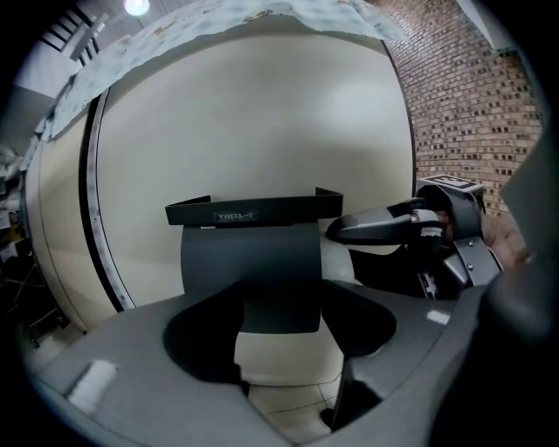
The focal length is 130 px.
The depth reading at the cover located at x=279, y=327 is 9.2cm.
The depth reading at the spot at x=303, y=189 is 20.0cm.
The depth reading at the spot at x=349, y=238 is 11.6cm.
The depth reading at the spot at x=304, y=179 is 19.7cm.
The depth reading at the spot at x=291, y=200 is 10.1cm.
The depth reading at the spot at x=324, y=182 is 19.8cm.
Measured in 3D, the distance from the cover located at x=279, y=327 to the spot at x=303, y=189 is 17.9cm.
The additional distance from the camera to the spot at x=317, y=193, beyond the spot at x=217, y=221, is 7.6cm.
